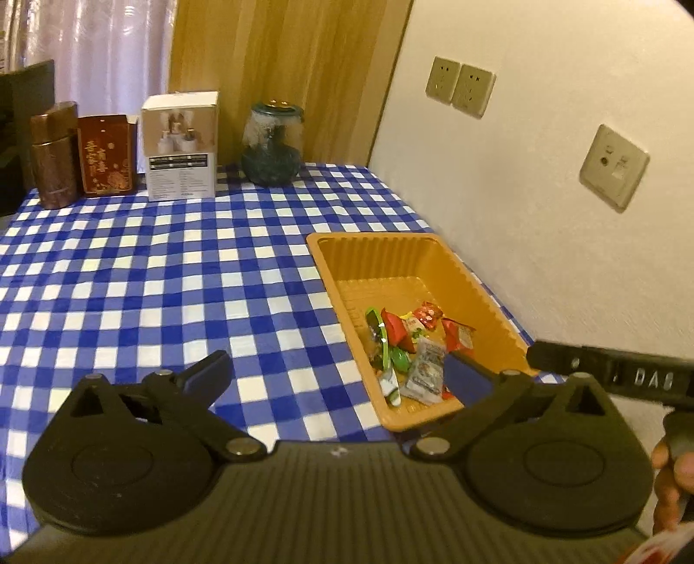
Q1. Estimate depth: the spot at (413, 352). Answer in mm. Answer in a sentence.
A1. The camera sees the spot at (413, 352) at a depth of 370 millimetres.

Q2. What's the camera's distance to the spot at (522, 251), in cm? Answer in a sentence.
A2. The spot at (522, 251) appears at a camera distance of 45.0 centimetres.

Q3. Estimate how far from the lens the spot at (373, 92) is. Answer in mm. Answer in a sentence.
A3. In camera coordinates, the spot at (373, 92) has a depth of 689 millimetres.

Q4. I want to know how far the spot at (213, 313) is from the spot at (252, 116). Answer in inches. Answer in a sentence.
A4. Between the spot at (213, 313) and the spot at (252, 116), the distance is 15.4 inches.

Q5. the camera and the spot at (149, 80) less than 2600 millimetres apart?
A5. Yes

